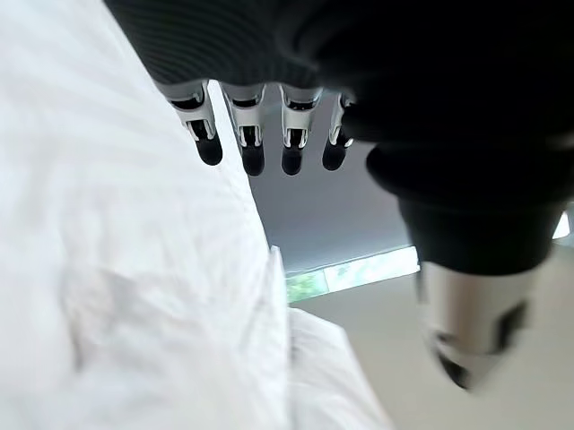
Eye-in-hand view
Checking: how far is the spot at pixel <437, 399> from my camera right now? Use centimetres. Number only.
112.8
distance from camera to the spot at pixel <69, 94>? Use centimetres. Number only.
31.6
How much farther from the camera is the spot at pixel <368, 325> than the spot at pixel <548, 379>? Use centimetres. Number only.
48.2
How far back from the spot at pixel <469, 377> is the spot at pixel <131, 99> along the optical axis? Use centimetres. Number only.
33.3
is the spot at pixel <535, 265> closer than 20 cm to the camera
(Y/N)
Y
